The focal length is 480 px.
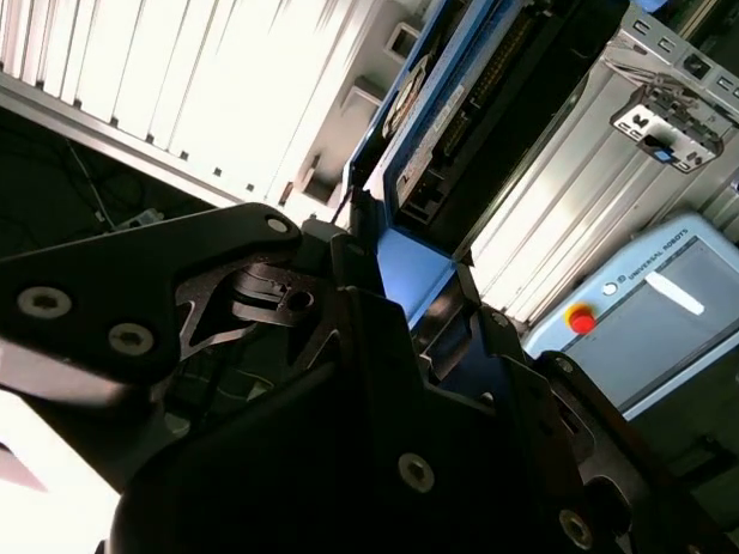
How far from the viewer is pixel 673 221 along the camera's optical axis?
1.719 ft

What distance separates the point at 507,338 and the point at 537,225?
18.91 inches

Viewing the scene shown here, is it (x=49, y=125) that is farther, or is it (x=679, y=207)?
(x=679, y=207)

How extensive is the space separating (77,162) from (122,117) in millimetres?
1054

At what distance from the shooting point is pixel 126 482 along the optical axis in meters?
0.061

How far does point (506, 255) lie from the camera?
1.919 ft

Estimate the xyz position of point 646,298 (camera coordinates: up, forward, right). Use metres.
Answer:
(-0.027, 0.577, 0.340)

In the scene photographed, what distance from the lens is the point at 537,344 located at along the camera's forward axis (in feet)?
1.994

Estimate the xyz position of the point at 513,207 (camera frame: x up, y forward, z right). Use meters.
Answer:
(0.081, 0.553, 0.168)

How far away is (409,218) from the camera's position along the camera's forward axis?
0.456 ft

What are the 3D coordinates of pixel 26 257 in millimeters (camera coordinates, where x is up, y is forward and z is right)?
(3, 70, -51)

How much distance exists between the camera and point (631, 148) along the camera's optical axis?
20.32 inches

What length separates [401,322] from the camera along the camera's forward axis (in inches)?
3.72

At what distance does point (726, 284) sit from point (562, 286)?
190mm

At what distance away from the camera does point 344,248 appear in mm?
113

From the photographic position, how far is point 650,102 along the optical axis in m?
0.369

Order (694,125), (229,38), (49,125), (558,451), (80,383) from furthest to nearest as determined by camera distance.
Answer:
(49,125)
(229,38)
(694,125)
(558,451)
(80,383)

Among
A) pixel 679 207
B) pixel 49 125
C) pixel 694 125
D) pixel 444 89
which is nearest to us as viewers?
pixel 444 89

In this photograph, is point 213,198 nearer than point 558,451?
No

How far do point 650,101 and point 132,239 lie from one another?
16.20 inches

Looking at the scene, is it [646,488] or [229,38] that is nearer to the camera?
[646,488]

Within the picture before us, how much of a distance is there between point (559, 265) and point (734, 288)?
21.1 centimetres

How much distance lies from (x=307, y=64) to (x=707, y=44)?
388 millimetres
